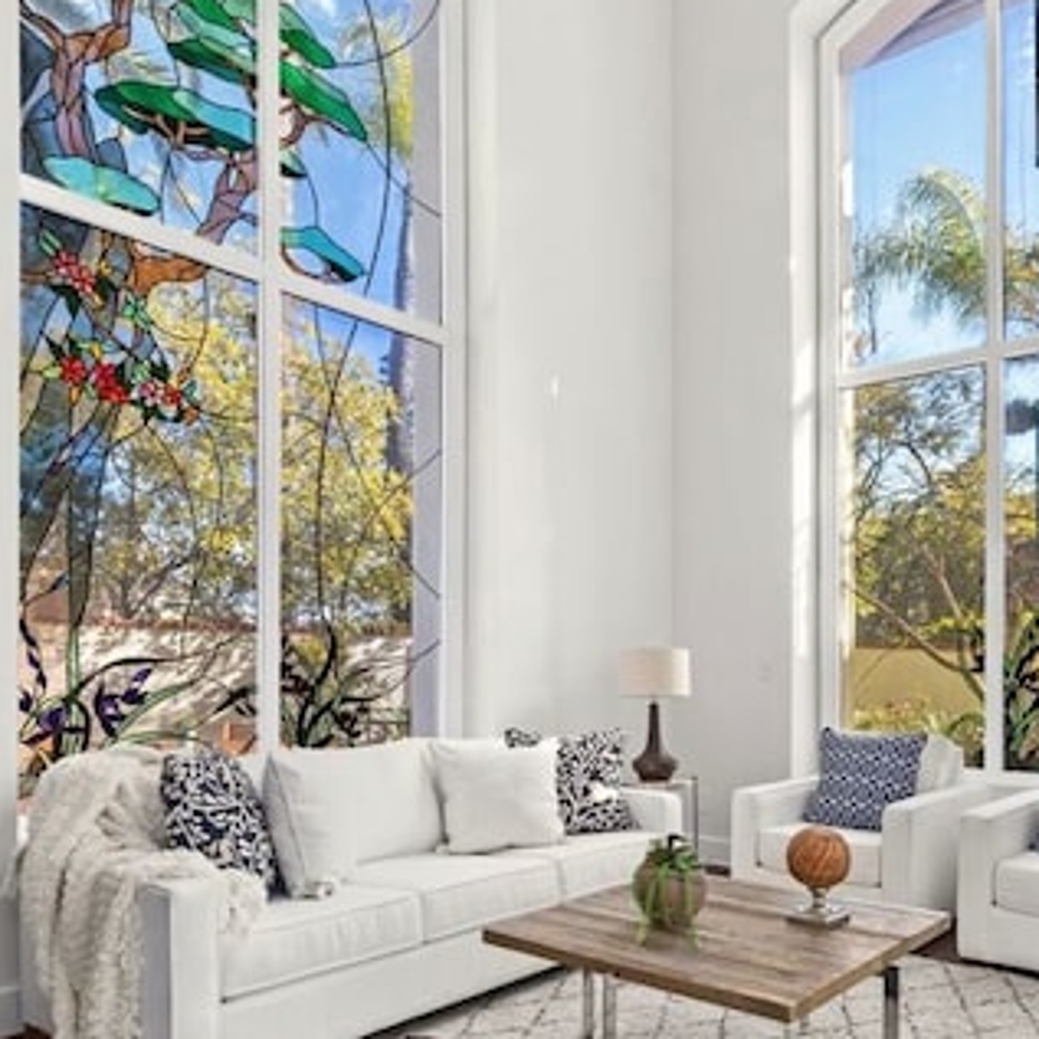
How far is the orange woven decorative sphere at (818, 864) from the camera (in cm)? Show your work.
Edges: (818, 825), (818, 895)
Physical span ≈ 18.6 cm
Span in pixels = 895 − 825 = 70 px
Focal length ≈ 1050 px
Depth = focal length × physical span / span in pixels = 1050 × 18.6 / 70 = 279.0 cm
